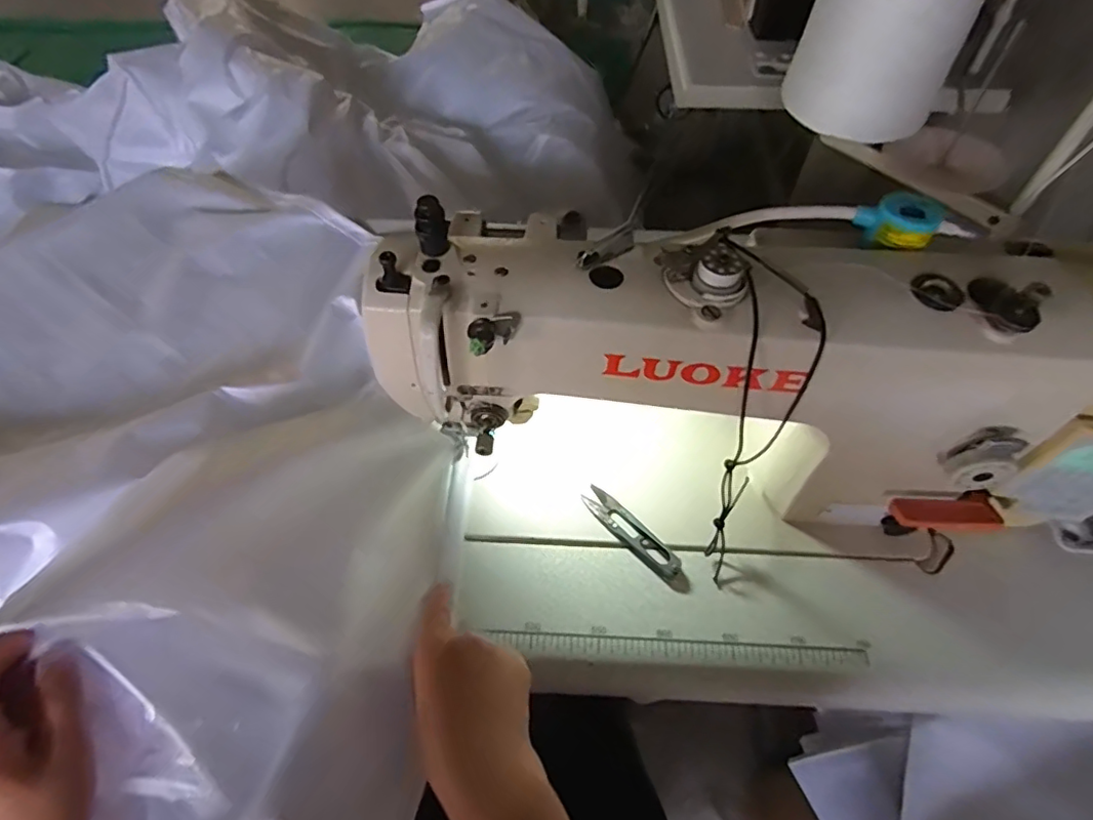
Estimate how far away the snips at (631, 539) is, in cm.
49.7
